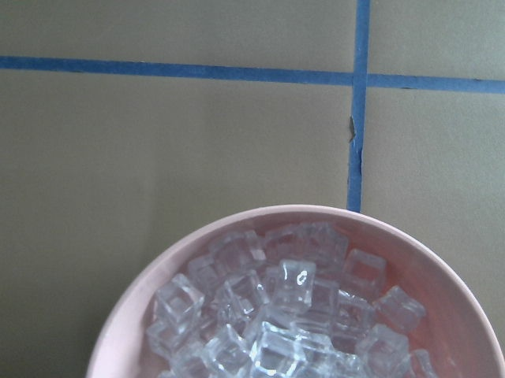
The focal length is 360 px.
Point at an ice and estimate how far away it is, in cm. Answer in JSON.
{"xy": [404, 313], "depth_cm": 21.7}
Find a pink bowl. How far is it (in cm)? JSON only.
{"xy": [456, 334], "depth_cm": 19.5}
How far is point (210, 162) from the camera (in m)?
0.273
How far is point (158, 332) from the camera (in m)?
0.213
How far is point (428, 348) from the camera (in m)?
0.220
